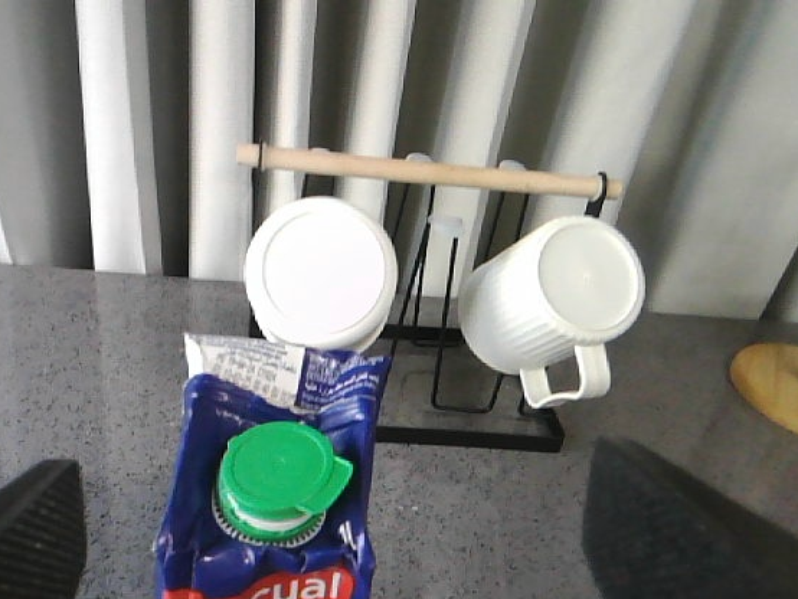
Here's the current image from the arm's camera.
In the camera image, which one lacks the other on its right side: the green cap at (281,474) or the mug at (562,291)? The mug
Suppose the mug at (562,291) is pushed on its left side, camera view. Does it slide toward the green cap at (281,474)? No
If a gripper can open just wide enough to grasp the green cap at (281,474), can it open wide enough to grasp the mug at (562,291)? No
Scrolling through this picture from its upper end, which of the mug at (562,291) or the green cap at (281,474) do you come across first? The mug
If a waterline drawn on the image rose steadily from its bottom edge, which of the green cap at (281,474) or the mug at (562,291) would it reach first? The green cap
